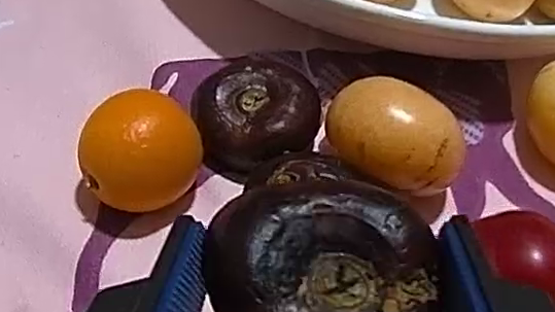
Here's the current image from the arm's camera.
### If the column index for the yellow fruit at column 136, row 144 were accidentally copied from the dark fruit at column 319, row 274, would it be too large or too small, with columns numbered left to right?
too large

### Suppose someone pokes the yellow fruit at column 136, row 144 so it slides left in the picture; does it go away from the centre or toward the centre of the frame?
away from the centre

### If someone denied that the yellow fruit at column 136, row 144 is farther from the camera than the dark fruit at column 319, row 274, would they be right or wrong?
wrong

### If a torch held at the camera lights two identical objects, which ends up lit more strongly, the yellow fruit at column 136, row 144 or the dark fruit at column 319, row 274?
the dark fruit

